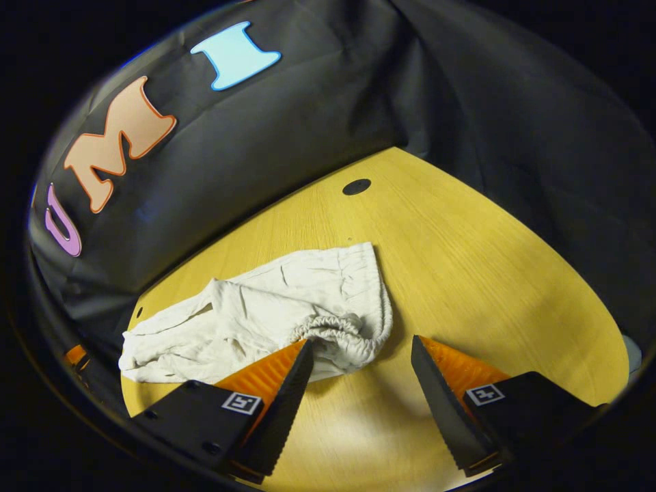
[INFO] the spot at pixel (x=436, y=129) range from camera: 45.0 cm
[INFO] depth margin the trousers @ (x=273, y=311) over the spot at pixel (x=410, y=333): 7.0 cm
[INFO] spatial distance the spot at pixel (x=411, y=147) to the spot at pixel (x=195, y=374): 68.1 cm
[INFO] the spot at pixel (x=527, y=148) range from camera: 29.8 cm
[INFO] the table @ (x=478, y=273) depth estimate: 16.6 cm
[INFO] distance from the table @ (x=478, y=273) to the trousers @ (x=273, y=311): 21.5 cm
